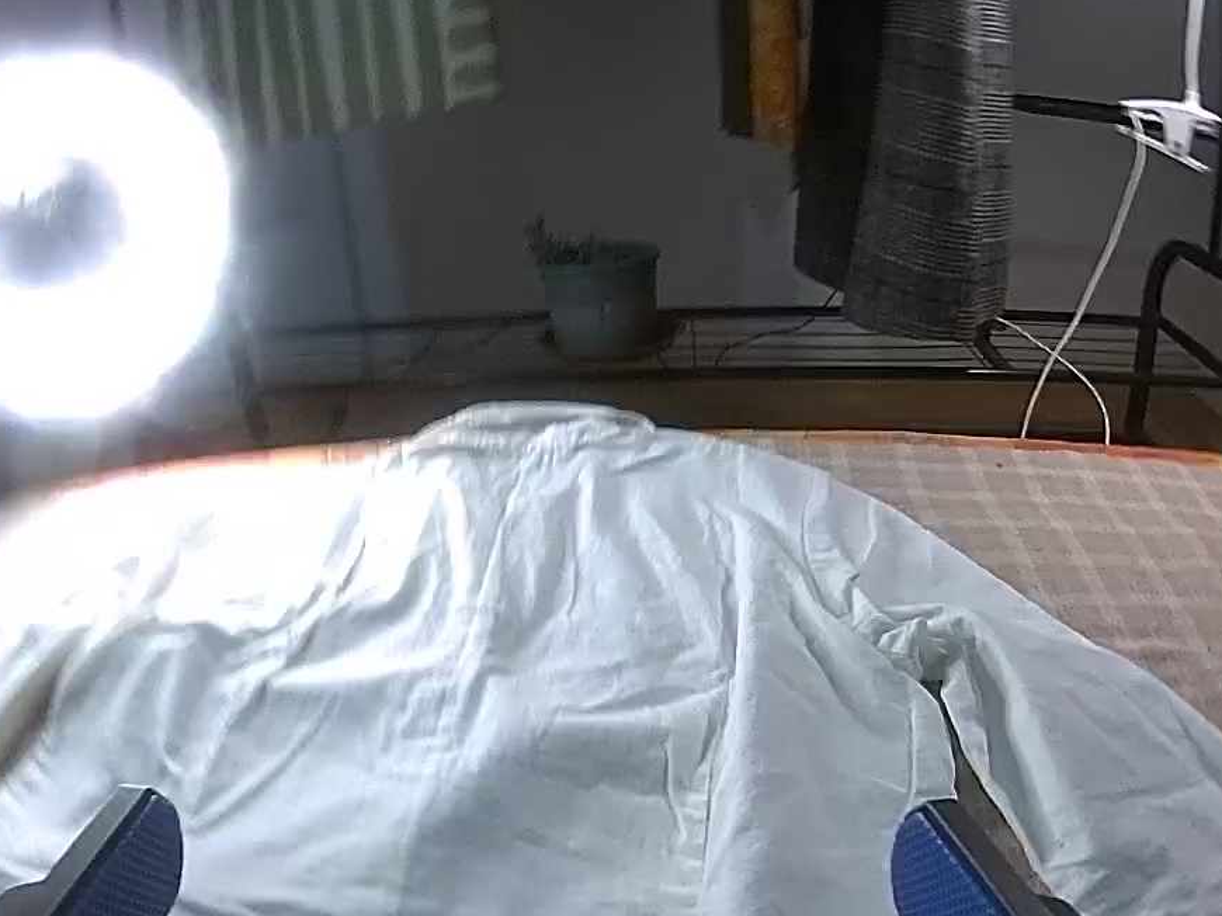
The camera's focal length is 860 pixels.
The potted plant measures 120 mm across.
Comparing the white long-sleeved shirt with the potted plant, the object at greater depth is the potted plant.
